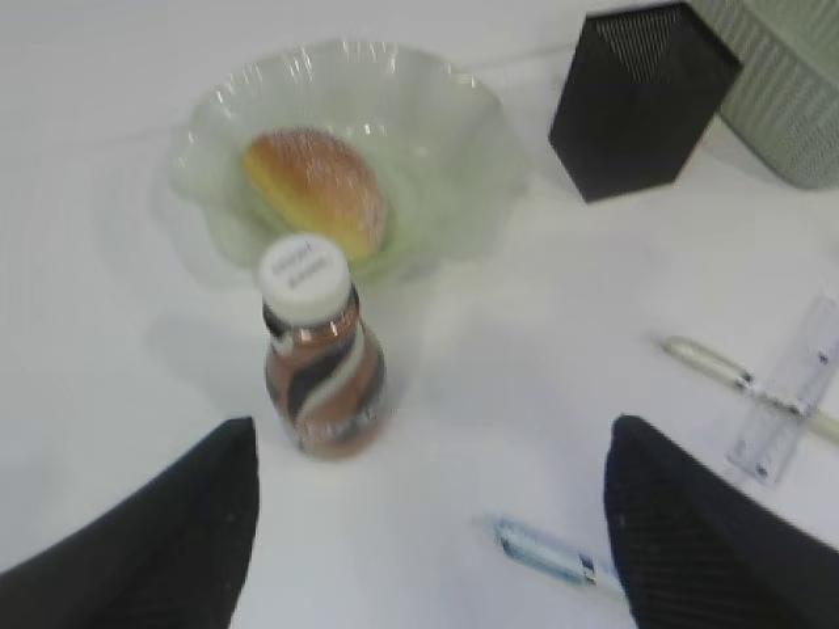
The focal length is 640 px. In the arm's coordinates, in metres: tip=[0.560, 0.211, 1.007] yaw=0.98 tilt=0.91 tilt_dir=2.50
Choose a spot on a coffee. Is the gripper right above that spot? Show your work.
Coffee: at (321, 346)
Going straight down, the gripper lands at: (394, 600)
Gap right in the picture ≈ -0.034 m
Gap up in the picture ≈ 0.076 m
Picture right, in the arm's axes = (cos(yaw), sin(yaw)) = (cos(0.98), sin(0.98)) = (0.557, 0.830)
Picture up, in the arm's axes = (-sin(yaw), cos(yaw)) = (-0.830, 0.557)
Move = gap right × picture right + gap up × picture up = -0.034 × (0.557, 0.830) + 0.076 × (-0.830, 0.557) = (-0.082, 0.014) m
Goal = tip + move = (0.560, 0.211) + (-0.082, 0.014) = (0.478, 0.225) m
Distance to move = √((-0.082)² + 0.014²) = 0.083 m
Lined up (within 0.02 m)? 0.083 ≥ 0.02, so no
